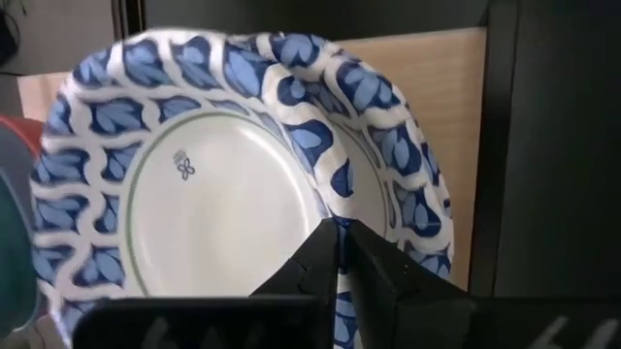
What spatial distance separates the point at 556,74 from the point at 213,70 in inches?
6.64

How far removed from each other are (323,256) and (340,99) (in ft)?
0.25

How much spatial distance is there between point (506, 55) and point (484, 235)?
0.10 meters

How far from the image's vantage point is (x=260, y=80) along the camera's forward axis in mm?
105

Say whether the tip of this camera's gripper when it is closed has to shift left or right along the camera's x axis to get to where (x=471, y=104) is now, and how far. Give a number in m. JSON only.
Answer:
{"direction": "right", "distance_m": 0.075}

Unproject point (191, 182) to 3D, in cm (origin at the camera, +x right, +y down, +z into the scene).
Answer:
(-5.9, 0.3, 15.3)

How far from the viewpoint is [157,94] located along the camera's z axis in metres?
0.13

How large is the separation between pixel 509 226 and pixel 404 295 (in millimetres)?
155

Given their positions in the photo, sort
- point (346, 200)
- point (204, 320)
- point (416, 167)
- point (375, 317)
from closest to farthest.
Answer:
point (204, 320), point (375, 317), point (346, 200), point (416, 167)

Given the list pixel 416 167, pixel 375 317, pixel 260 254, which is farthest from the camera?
pixel 260 254

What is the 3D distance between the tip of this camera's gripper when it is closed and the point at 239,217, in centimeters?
6.0

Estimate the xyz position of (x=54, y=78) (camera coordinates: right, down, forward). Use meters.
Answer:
(-0.241, -0.093, 0.290)

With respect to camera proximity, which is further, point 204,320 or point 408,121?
point 408,121

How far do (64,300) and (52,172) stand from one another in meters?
0.06

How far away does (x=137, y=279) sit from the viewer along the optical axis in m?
0.15

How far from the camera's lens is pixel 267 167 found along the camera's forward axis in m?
0.14

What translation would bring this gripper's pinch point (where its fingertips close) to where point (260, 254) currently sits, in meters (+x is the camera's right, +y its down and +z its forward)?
(-0.035, 0.017, 0.039)

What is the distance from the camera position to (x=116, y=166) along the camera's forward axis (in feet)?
0.48

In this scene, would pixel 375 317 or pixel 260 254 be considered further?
pixel 260 254

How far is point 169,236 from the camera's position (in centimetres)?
15.6

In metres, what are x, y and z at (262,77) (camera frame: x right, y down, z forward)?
(-0.017, -0.034, 0.105)

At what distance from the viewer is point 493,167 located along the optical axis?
173 mm

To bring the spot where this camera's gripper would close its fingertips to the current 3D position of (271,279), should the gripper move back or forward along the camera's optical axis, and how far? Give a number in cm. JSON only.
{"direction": "back", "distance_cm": 4.5}

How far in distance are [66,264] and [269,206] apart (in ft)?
0.32

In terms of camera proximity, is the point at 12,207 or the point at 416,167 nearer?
the point at 416,167

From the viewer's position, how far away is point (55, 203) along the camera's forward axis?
0.459ft

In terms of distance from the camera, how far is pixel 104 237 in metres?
0.15
